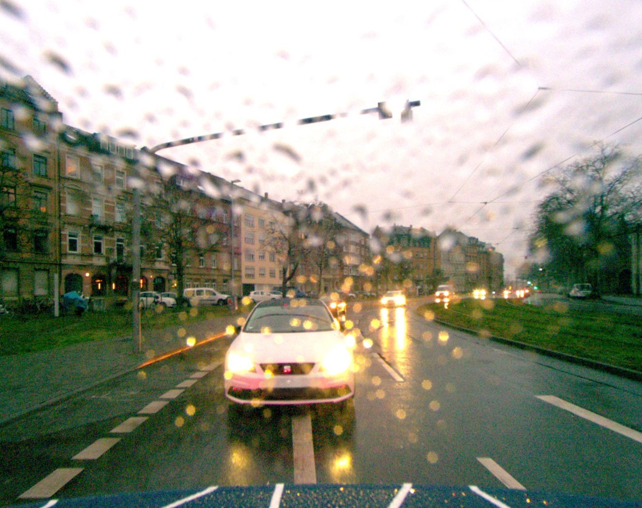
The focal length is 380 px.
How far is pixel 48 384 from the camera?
6297 millimetres

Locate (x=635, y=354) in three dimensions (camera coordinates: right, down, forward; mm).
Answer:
(6871, 2289, 9035)

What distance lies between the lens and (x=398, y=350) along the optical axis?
34.0ft

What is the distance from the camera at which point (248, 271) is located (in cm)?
5858

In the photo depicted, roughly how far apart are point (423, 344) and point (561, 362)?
3.80 metres

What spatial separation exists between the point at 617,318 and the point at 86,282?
133ft

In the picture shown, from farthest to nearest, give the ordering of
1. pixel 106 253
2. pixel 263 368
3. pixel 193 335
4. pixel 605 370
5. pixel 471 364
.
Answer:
pixel 106 253 → pixel 193 335 → pixel 471 364 → pixel 605 370 → pixel 263 368

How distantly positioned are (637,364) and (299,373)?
274 inches

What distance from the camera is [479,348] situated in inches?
409

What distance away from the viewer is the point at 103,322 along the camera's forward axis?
17642 millimetres

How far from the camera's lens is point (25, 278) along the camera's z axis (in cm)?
3052

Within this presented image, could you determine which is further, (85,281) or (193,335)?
(85,281)

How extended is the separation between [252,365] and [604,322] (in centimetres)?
1740

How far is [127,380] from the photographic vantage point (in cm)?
707

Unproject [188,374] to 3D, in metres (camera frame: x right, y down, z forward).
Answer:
(-2.85, 2.56, 7.54)

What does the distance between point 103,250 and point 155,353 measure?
33403 mm

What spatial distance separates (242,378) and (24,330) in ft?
48.9

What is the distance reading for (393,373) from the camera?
24.6ft

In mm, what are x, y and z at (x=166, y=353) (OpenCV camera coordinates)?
(-4334, 2763, 9806)

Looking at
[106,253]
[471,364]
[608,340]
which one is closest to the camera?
[471,364]

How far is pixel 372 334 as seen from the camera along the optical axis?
14.5 meters

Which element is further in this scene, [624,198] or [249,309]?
[624,198]

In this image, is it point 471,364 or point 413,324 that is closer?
point 471,364
